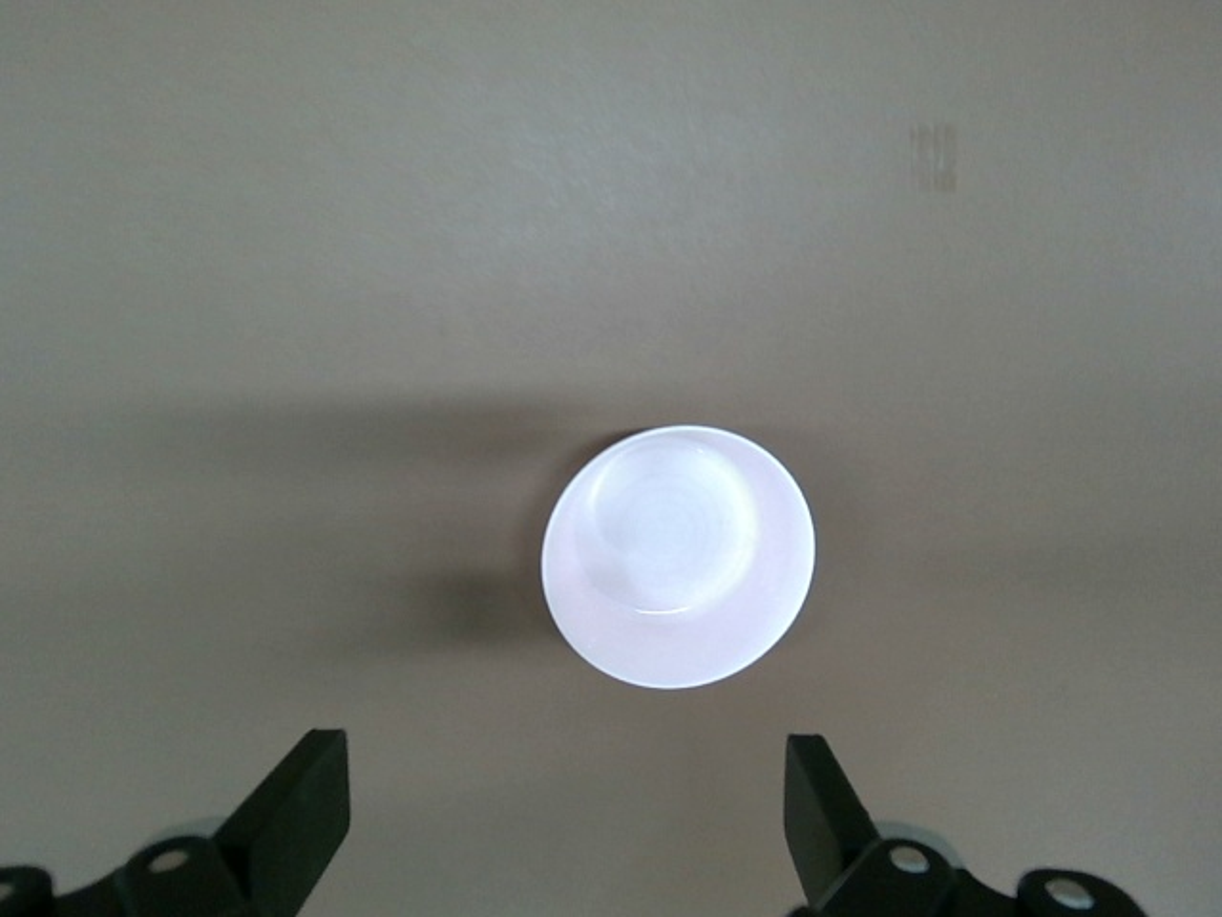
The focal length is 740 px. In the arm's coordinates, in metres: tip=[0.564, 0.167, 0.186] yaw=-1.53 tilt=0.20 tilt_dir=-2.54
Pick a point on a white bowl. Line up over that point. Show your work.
White bowl: at (680, 535)
Going straight down, the gripper lands at: (552, 509)
Error right in the picture ≈ 0.063 m
Error up in the picture ≈ -0.025 m
Picture right, in the arm's axes = (cos(yaw), sin(yaw)) = (cos(-1.53), sin(-1.53)) = (0.041, -0.999)
Picture up, in the arm's axes = (-sin(yaw), cos(yaw)) = (0.999, 0.041)
Move = error right * picture right + error up * picture up = 0.063 * (0.041, -0.999) + (-0.025) * (0.999, 0.041) = (-0.022, -0.064) m
Target = tip + move = (0.564, 0.167) + (-0.022, -0.064) = (0.542, 0.103) m
Distance to move = sqrt((-0.022)^2 + (-0.064)^2) = 0.068 m
Lined up already (within 0.02 m)? 0.068 >= 0.02, so no
